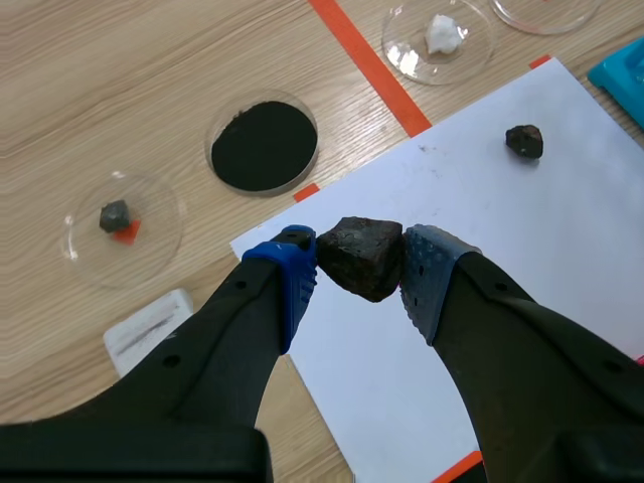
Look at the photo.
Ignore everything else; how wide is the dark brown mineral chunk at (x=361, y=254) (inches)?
1.2 in.

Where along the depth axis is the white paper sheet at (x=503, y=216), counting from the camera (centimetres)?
28.4 cm.

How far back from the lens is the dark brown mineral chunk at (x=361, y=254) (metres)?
0.133 m.

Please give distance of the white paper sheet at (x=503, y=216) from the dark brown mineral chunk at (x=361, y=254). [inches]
7.5 in.

